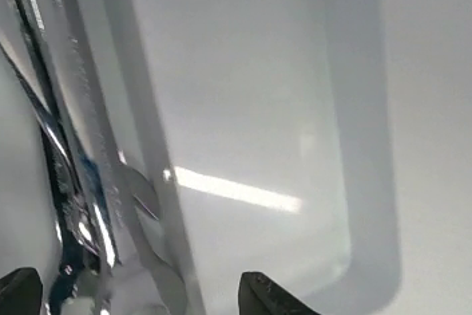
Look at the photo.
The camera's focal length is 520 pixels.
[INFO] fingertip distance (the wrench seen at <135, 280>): 0.082 m.
